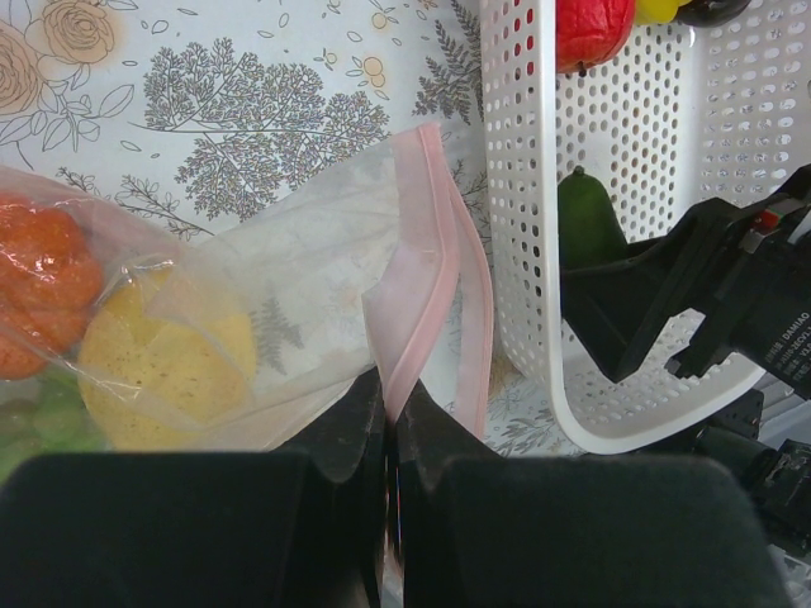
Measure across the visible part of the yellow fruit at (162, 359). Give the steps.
True size ~ 9.6 cm
Opposite edges: (91, 413), (237, 304)
Size in pixels = sqrt((237 - 91)**2 + (413 - 304)**2) = 182 px
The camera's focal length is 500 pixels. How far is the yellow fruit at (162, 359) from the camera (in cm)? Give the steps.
Depth = focal length * true size / size in pixels = 500 * 9.6 / 182 = 26.4 cm
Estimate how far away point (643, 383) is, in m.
0.374
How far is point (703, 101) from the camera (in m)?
0.377
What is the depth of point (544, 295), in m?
0.262
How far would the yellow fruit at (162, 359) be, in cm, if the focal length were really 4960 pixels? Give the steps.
Depth = focal length * true size / size in pixels = 4960 * 9.6 / 182 = 261.6 cm
